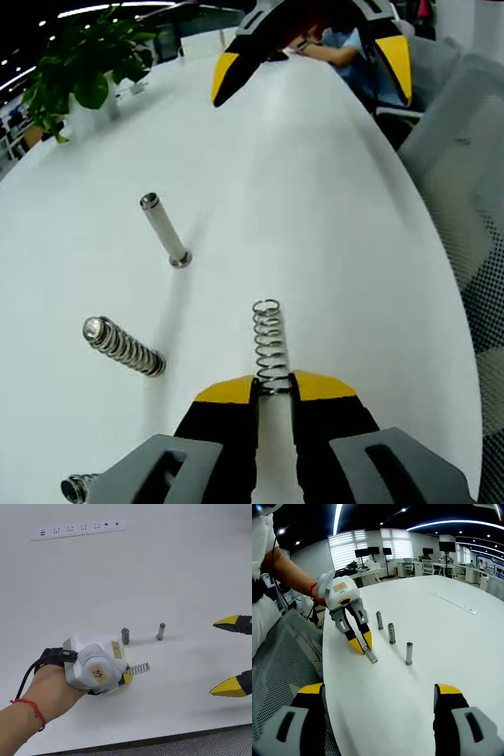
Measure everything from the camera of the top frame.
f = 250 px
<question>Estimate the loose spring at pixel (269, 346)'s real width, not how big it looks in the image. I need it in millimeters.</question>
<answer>17 millimeters</answer>
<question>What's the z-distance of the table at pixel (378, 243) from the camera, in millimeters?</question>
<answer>171 millimeters</answer>
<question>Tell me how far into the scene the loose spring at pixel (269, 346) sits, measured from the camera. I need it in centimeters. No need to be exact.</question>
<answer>13 centimeters</answer>
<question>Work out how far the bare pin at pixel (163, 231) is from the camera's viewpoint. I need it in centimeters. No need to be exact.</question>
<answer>14 centimeters</answer>
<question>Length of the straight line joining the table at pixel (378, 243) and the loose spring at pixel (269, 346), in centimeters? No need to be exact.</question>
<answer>11 centimeters</answer>
